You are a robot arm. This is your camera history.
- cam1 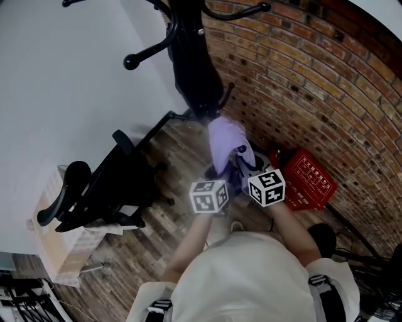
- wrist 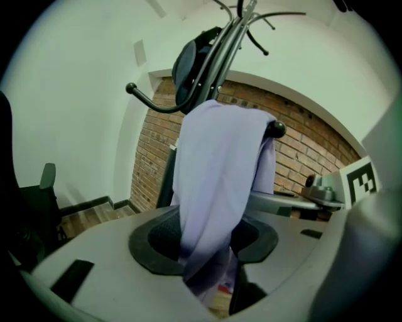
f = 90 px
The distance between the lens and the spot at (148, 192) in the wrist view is seventy-eight centimetres.
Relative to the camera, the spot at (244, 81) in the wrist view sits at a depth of forty-two centimetres.
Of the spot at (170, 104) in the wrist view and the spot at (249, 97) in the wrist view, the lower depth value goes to the spot at (249, 97) in the wrist view.
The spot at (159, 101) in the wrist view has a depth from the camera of seventy-one centimetres.
